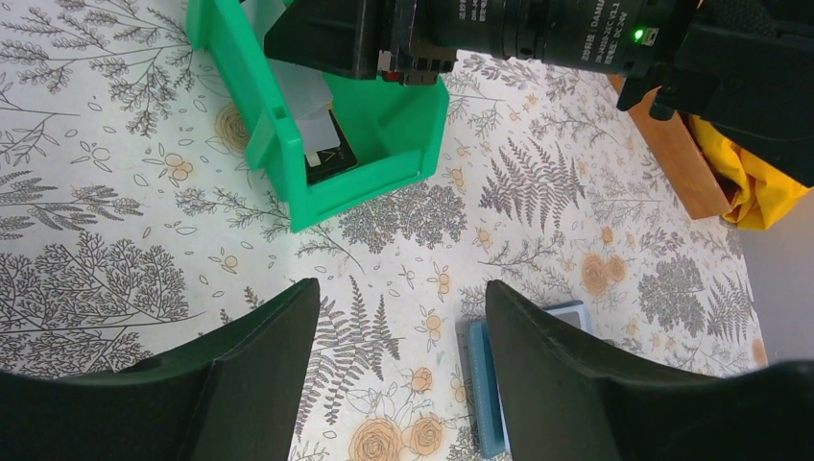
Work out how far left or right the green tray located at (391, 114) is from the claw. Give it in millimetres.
11 mm to the left
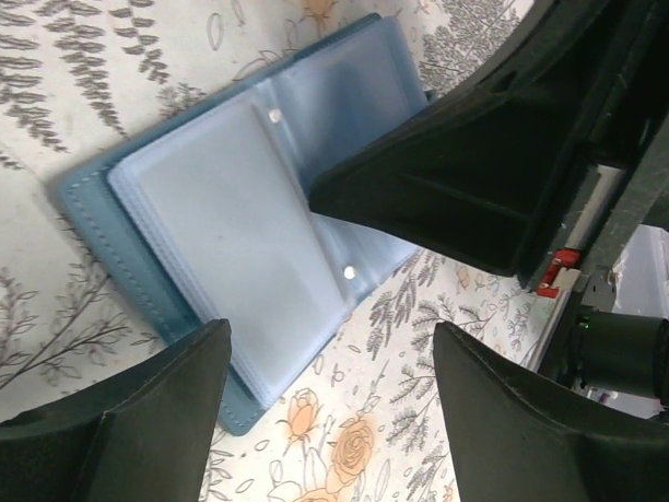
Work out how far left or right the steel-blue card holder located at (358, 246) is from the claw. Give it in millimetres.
10 mm to the right
